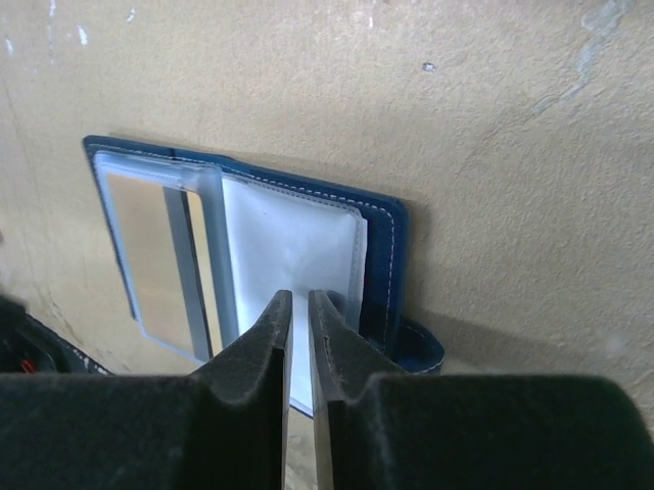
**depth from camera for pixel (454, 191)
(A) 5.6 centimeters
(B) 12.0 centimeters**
B

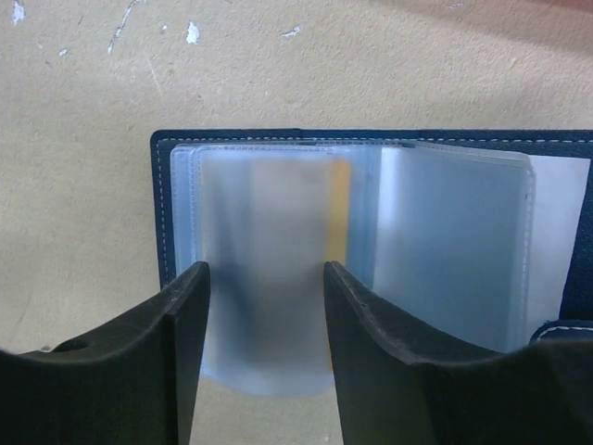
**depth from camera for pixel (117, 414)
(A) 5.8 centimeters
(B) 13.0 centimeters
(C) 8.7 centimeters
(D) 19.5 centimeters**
A

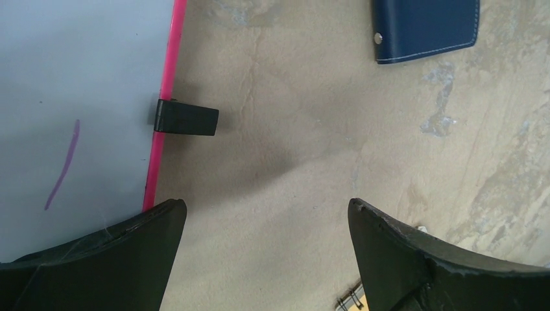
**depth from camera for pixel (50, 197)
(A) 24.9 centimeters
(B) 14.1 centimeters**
B

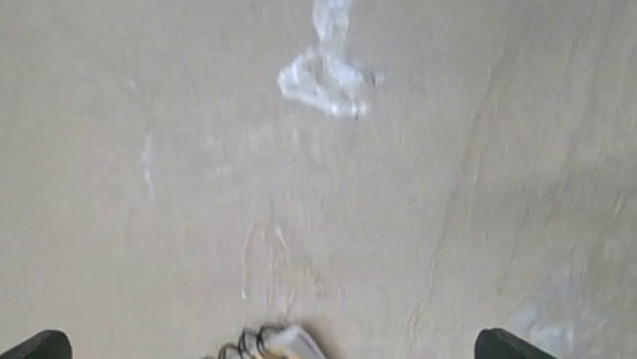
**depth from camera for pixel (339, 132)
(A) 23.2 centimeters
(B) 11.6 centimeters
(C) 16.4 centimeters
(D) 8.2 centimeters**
A

